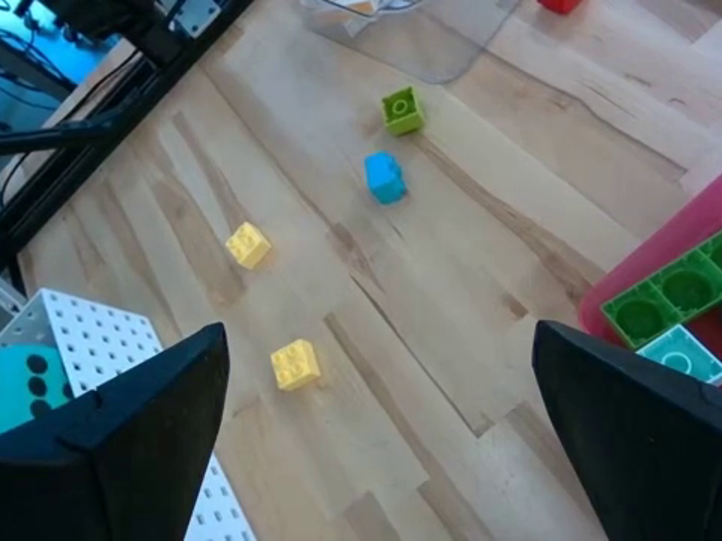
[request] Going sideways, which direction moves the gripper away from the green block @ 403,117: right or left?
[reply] left
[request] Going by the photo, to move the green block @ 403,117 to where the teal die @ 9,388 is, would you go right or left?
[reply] left
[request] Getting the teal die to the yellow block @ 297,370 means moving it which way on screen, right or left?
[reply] right
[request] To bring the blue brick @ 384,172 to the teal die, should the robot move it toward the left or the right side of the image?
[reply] left
